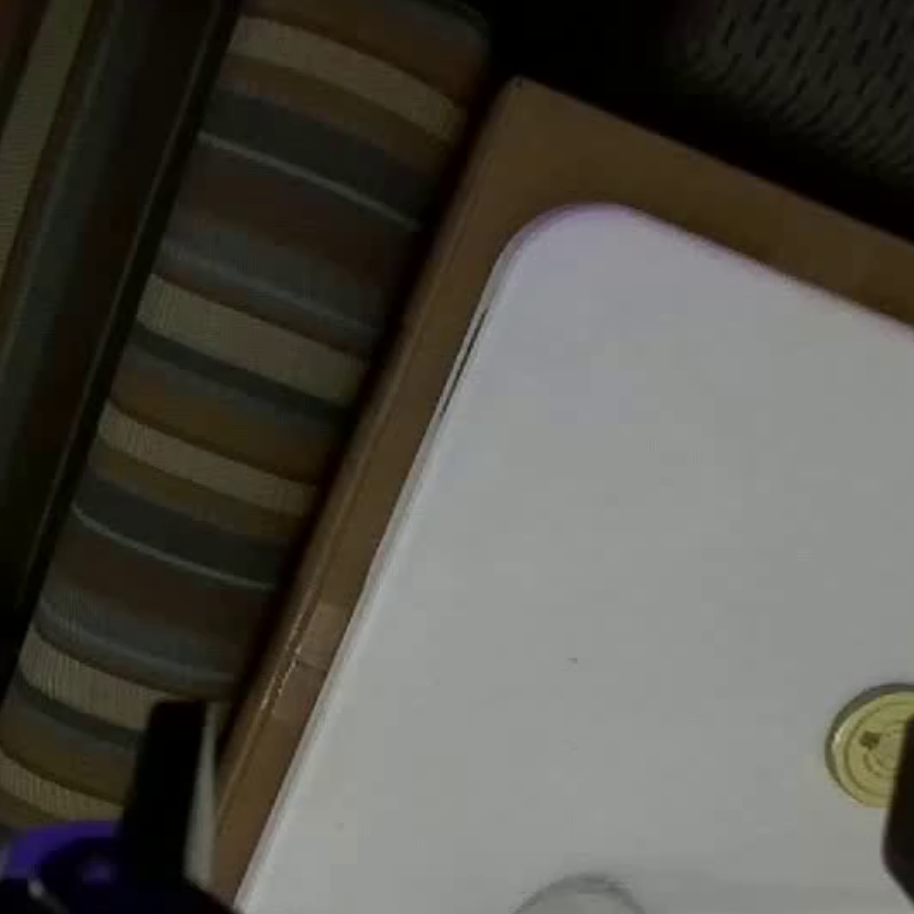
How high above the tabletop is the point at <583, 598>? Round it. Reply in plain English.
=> It's 0.00 m up.
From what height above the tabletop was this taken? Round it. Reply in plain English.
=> The camera is at 0.61 m.
